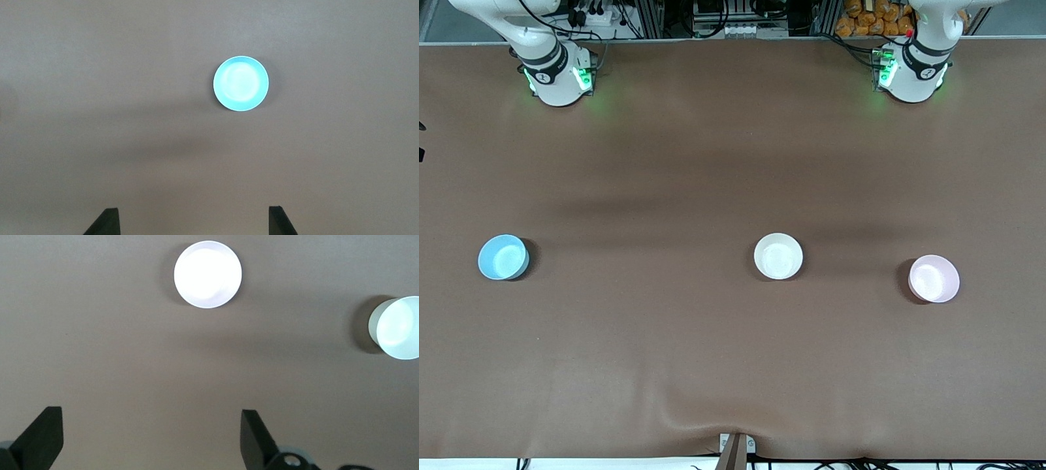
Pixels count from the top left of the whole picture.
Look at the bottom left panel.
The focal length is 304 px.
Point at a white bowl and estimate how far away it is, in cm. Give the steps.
Position in the image: (397, 326)
Endpoints: (393, 299), (393, 357)
Size in the image = 357 − 299 = 58 px
Actual size ≈ 11.0 cm
Depth = focal length × actual size ÷ size in the image = 304 × 11.0 ÷ 58 = 57.7 cm
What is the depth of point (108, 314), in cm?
59.4
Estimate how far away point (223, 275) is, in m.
0.57
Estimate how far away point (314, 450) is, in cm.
62.9
